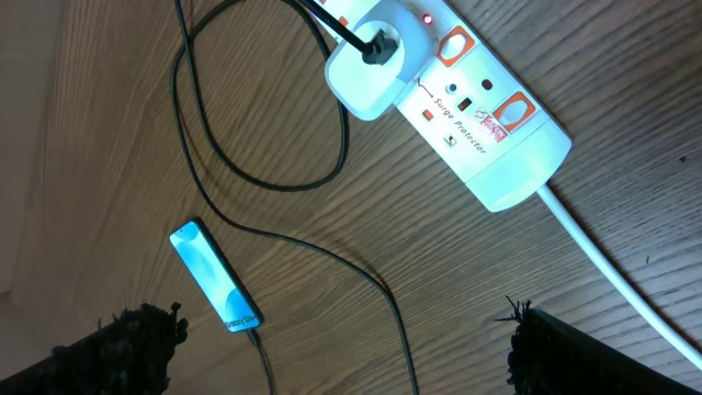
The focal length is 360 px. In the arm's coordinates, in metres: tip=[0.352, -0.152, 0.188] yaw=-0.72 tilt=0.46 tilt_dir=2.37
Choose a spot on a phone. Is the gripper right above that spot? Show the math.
Phone: at (195, 247)
Going straight down, the gripper lands at: (463, 157)
Gap right in the picture ≈ -0.312 m
Gap up in the picture ≈ -0.167 m
Picture right, in the arm's axes = (cos(yaw), sin(yaw)) = (cos(-0.72), sin(-0.72)) = (0.752, -0.659)
Picture up, in the arm's axes = (-sin(yaw), cos(yaw)) = (0.659, 0.752)
Move = gap right × picture right + gap up × picture up = -0.312 × (0.752, -0.659) + (-0.167) × (0.659, 0.752) = (-0.345, 0.080) m
New position = tip + move = (0.352, -0.152) + (-0.345, 0.080) = (0.007, -0.072) m
Distance to move = √((-0.345)² + 0.080²) = 0.354 m
Lined up (within 0.02 m)? 0.354 ≥ 0.02, so no
